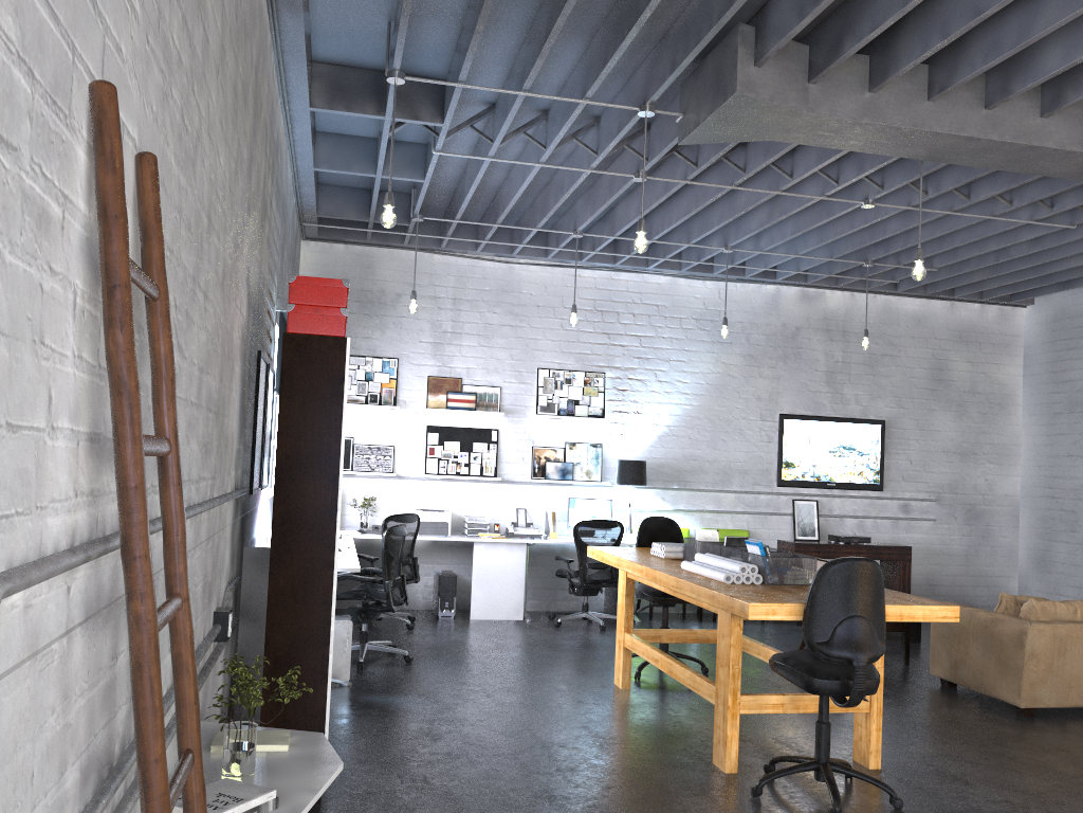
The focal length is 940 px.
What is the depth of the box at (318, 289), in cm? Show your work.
Endpoints: (289, 288), (348, 293)
True span ≈ 27.1 cm
Span in the image = √((348 − 289)² + (293 − 288)²) = 59 px
Depth = focal length × true span / span in the image = 940 × 27.1 / 59 = 431.8 cm
